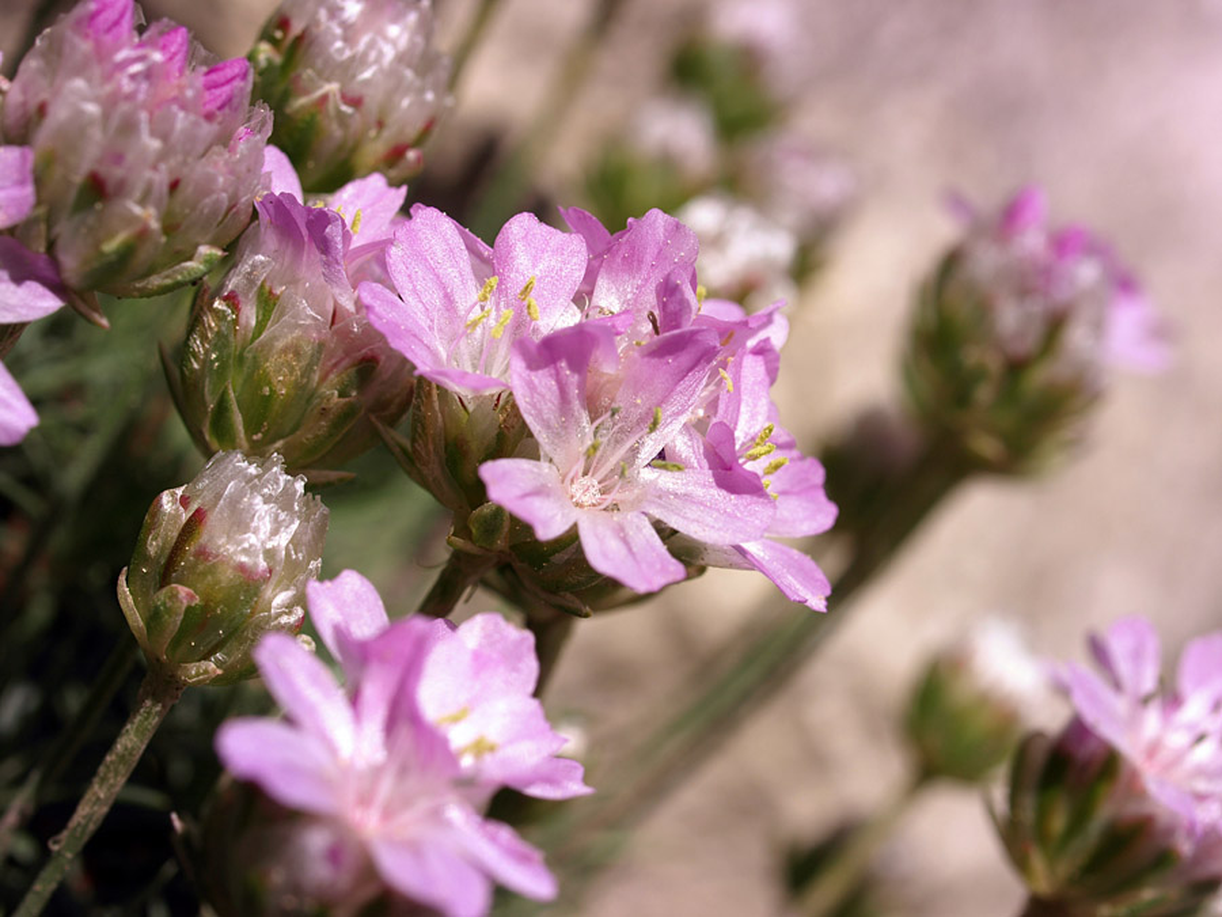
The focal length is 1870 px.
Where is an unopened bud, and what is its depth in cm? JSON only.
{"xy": [221, 567], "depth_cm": 6.7}
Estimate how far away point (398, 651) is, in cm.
6.1
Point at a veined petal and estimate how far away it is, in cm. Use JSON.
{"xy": [560, 387], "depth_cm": 6.6}
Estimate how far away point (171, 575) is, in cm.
6.7
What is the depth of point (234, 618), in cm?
6.7
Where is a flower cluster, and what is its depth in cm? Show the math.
Location: (607, 394)
Edges: (403, 227), (827, 586)
Apparent size = √((827 − 403)² + (586 − 227)²) = 556 px
Actual size ≈ 2.0 cm
Distance from the camera = focal length × actual size ÷ apparent size = 1870 × 2.0 ÷ 556 = 6.7 cm
